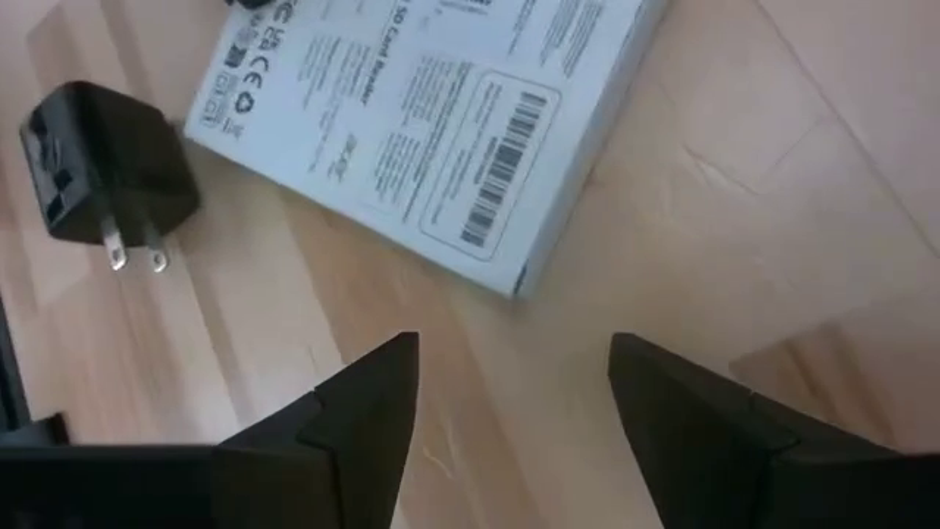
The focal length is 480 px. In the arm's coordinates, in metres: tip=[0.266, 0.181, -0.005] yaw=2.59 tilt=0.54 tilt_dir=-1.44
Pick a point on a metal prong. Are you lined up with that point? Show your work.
Metal prong: at (115, 249)
Spot straight below the gripper: (529, 345)
Gap right in the image: about -0.125 m
Gap up in the image: about 0.026 m
Image right, in the arm's axes = (cos(yaw), sin(yaw)) = (cos(2.59), sin(2.59)) = (-0.852, 0.524)
Image up, in the arm's axes = (-sin(yaw), cos(yaw)) = (-0.524, -0.852)
Move = gap right * image right + gap up * image up = -0.125 * (-0.852, 0.524) + 0.026 * (-0.524, -0.852) = (0.093, -0.088) m
Target = tip + move = (0.266, 0.181) + (0.093, -0.088) = (0.359, 0.093) m
Distance to move = sqrt(0.093^2 + (-0.088)^2) = 0.128 m
Lined up (within 0.02 m)? 0.128 >= 0.02, so no
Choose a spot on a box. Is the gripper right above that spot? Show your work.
Box: at (422, 109)
Spot straight below the gripper: (529, 345)
Gap right in the image: about -0.025 m
Gap up in the image: about 0.060 m
Image right, in the arm's axes = (cos(yaw), sin(yaw)) = (cos(2.59), sin(2.59)) = (-0.852, 0.524)
Image up, in the arm's axes = (-sin(yaw), cos(yaw)) = (-0.524, -0.852)
Move = gap right * image right + gap up * image up = -0.025 * (-0.852, 0.524) + 0.060 * (-0.524, -0.852) = (-0.010, -0.064) m
Target = tip + move = (0.266, 0.181) + (-0.010, -0.064) = (0.256, 0.117) m
Distance to move = sqrt((-0.010)^2 + (-0.064)^2) = 0.065 m
Lined up (within 0.02 m)? 0.065 >= 0.02, so no
